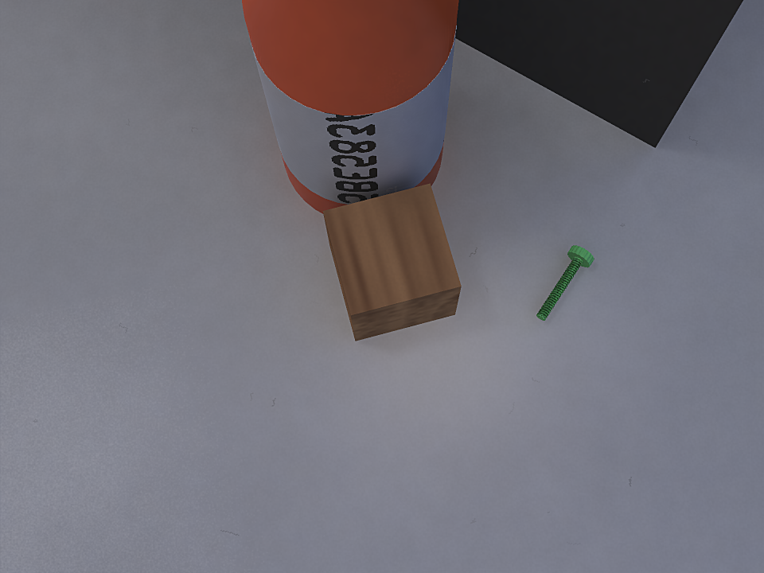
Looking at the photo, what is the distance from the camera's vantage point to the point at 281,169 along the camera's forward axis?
11.81 inches

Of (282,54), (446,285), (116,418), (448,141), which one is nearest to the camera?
(282,54)

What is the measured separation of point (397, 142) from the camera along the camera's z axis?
24.6 centimetres

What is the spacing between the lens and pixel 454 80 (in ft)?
1.01

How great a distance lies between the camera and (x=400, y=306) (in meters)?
0.26

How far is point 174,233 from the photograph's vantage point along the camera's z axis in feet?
0.97

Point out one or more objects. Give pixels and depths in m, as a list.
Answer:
- bolt (577, 261): 0.286 m

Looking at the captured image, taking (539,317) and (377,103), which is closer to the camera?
(377,103)

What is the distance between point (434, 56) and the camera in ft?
0.72

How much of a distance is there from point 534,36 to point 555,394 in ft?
0.32

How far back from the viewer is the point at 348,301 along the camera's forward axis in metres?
0.26

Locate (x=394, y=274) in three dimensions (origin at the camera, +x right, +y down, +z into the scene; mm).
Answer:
(3, -3, 261)

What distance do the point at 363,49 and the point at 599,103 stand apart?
111 millimetres

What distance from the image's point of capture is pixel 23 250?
0.29 m

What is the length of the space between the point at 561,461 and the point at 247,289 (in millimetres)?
98

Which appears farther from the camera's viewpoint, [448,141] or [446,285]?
[448,141]

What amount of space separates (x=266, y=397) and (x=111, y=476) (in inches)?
1.82

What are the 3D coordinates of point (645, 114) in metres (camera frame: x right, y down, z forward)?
(0.073, -0.048, 0.288)
